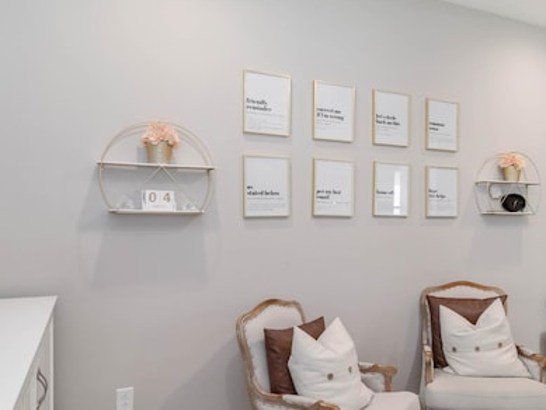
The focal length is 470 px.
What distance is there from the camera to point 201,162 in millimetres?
2560

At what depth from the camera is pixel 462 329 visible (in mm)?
2730

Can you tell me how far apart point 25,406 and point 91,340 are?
106 centimetres

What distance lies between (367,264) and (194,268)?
110 cm

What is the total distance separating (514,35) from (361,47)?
4.66ft

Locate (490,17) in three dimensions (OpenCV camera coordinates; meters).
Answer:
(1.62, -1.39, 3.39)

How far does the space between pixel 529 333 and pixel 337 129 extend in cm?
227

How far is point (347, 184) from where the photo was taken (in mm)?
2894

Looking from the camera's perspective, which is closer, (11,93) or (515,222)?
(11,93)

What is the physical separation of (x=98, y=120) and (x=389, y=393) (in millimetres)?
2009

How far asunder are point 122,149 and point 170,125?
26 cm

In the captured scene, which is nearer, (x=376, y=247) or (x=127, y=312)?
(x=127, y=312)

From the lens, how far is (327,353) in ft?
7.20

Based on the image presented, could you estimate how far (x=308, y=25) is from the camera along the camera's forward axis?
9.27 feet

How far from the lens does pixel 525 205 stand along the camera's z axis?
3374 millimetres

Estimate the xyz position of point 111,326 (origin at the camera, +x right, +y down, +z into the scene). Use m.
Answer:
(-0.79, 0.61, 2.38)

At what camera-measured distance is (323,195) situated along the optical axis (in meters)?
2.83

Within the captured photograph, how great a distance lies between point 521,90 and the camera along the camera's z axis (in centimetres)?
350

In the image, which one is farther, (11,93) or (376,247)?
(376,247)

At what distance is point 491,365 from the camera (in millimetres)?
2613

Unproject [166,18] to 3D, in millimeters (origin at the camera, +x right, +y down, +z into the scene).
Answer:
(-544, -961, 2523)
